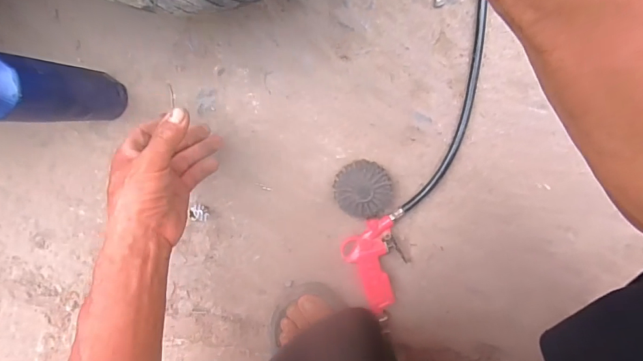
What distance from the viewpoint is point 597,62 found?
128mm

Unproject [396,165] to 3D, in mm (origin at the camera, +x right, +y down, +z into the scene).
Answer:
(98, -20, 508)

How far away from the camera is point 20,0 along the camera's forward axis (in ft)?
1.574

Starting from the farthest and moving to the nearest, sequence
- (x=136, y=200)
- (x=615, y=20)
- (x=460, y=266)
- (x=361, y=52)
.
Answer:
(x=460, y=266)
(x=361, y=52)
(x=136, y=200)
(x=615, y=20)

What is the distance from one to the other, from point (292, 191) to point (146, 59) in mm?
253

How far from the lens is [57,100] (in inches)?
15.49

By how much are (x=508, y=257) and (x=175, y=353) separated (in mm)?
478

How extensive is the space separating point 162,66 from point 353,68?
0.245m

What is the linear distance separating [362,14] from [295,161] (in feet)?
0.660

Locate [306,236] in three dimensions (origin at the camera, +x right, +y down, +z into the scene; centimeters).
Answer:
(-2.1, 7.6, 52.7)

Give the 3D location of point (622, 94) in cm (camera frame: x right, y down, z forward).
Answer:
(9.8, -2.8, 12.7)

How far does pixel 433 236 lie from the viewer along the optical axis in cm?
52.3

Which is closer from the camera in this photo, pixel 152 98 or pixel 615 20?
pixel 615 20

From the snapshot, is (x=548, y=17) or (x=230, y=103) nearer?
(x=548, y=17)

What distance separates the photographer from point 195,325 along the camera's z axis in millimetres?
554

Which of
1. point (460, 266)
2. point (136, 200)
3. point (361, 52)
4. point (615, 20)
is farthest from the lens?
point (460, 266)

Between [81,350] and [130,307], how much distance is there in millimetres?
47

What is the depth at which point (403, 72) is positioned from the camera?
0.487 meters

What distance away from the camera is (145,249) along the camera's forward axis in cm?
34.4

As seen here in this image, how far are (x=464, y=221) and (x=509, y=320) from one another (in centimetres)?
15.6

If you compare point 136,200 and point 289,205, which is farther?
point 289,205

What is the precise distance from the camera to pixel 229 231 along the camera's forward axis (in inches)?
21.08

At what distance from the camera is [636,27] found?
11.7cm
